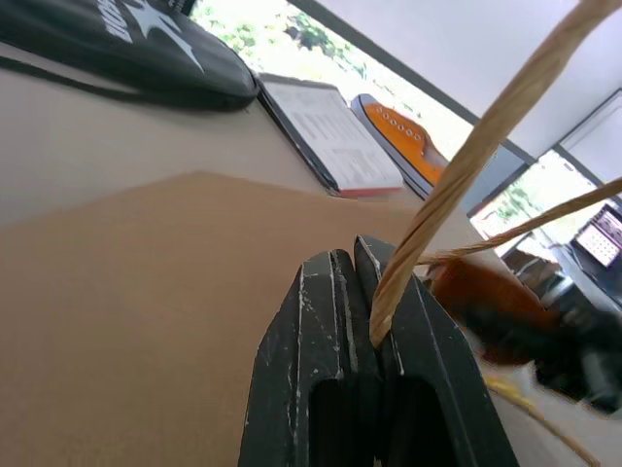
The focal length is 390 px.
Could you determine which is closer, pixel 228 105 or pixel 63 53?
pixel 63 53

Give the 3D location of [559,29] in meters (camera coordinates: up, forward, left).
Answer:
(0.026, 0.049, -0.032)

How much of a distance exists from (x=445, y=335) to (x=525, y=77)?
0.130ft

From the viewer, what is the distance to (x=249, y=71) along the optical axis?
53.6 centimetres

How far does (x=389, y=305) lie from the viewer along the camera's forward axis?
0.062 metres

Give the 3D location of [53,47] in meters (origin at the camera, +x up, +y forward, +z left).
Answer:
(0.156, 0.316, 0.217)

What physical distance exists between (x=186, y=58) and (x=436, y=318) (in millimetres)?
444

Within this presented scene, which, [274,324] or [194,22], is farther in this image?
[194,22]

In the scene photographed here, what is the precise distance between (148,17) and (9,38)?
6.68 inches

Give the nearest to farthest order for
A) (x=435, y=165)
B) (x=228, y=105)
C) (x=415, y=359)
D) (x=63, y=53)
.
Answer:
(x=415, y=359) → (x=63, y=53) → (x=228, y=105) → (x=435, y=165)

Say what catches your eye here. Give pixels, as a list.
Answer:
- twisted bag handle (458, 175)

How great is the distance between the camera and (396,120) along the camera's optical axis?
0.708 metres

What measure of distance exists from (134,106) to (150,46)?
2.88 inches

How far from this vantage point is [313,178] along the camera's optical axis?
48.5 cm

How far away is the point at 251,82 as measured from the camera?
19.97 inches

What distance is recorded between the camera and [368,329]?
0.209 ft

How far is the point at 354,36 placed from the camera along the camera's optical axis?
2.699 feet

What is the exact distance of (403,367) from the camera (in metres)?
0.055
